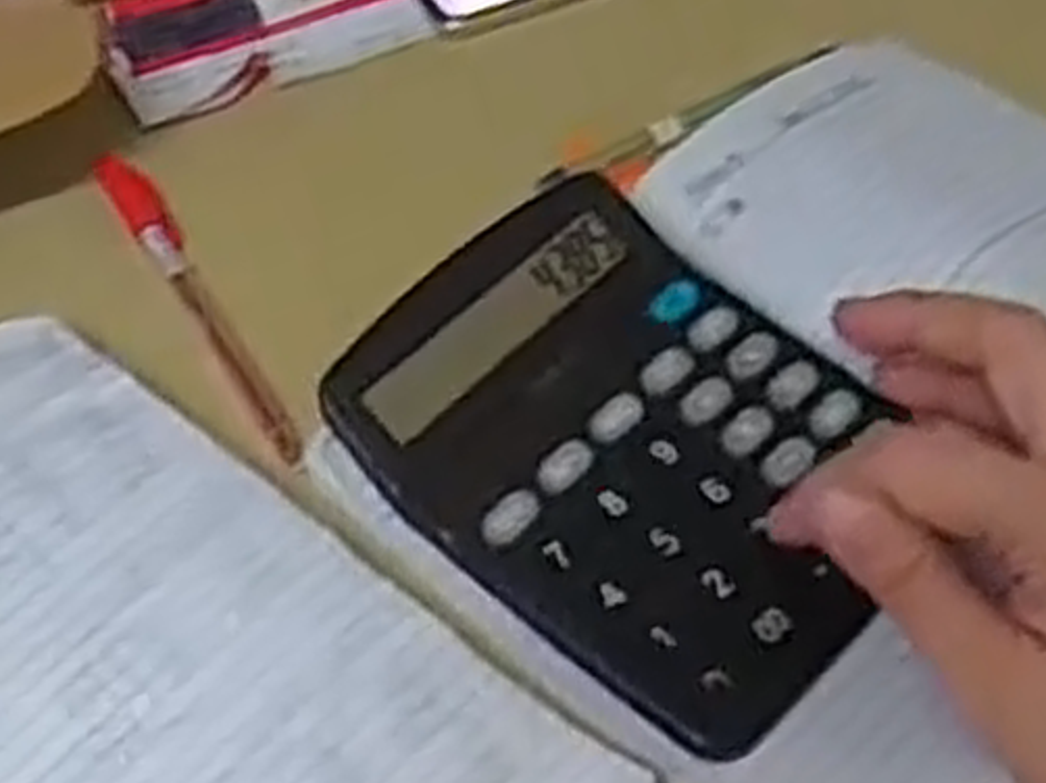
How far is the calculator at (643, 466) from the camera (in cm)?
43.6
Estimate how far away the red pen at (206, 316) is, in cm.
51.1
